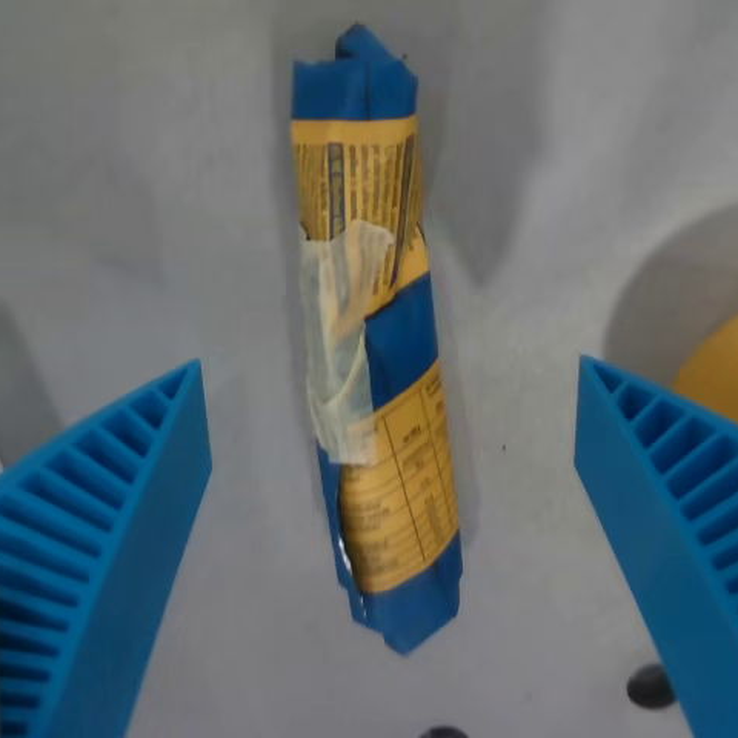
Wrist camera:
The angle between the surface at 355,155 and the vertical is 86 degrees.
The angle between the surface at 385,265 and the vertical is 36 degrees.
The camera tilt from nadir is 22 degrees.
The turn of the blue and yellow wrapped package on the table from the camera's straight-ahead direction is 8 degrees.
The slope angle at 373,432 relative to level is 34 degrees.
